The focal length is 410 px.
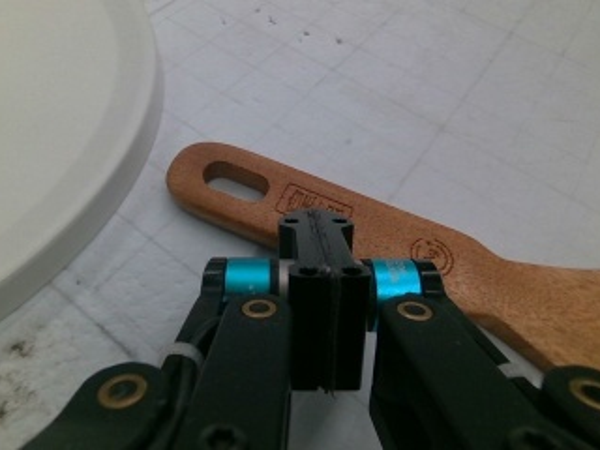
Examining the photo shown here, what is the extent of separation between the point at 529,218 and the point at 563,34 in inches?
4.57

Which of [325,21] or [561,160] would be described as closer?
[561,160]

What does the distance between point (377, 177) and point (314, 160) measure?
2.2cm

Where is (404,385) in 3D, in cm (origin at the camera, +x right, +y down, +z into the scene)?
(1.5, 2.4, 6.2)

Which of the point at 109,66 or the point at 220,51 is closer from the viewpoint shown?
the point at 109,66

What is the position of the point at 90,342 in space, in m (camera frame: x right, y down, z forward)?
(-0.051, 0.029, 0.096)

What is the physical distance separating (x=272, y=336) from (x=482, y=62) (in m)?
0.166

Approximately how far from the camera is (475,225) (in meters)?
0.131

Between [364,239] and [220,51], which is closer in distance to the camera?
[364,239]

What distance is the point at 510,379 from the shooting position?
0.059 m

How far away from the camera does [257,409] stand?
0.048 metres

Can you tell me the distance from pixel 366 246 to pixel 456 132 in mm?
76

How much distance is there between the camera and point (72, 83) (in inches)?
4.99

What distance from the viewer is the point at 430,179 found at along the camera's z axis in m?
0.139

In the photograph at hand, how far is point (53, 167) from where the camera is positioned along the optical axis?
0.357ft

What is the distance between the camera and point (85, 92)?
125 millimetres

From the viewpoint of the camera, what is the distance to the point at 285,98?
15.0cm

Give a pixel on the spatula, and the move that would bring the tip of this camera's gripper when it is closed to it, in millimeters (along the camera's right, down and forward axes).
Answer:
(531, 300), offset (61, 13, 0)
